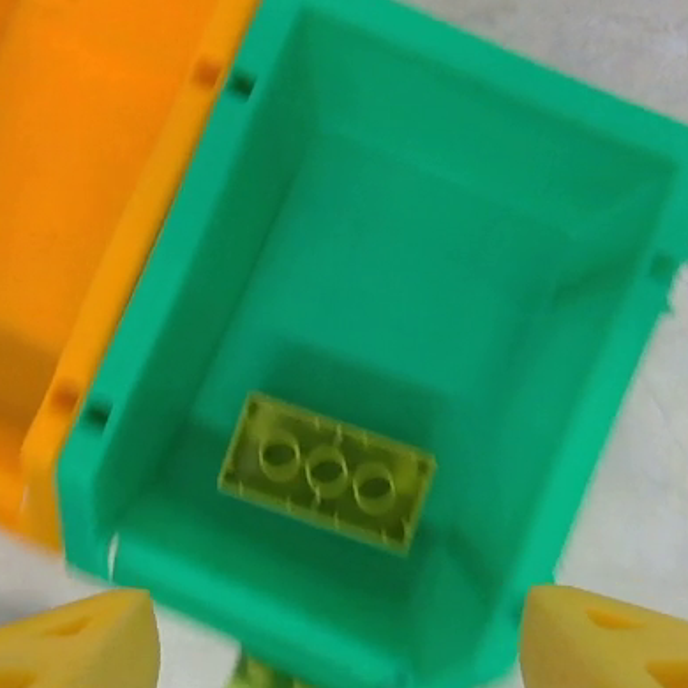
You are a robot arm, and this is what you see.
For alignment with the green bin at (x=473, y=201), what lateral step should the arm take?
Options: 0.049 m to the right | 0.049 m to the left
0.049 m to the right
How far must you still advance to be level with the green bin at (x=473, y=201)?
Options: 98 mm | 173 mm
173 mm
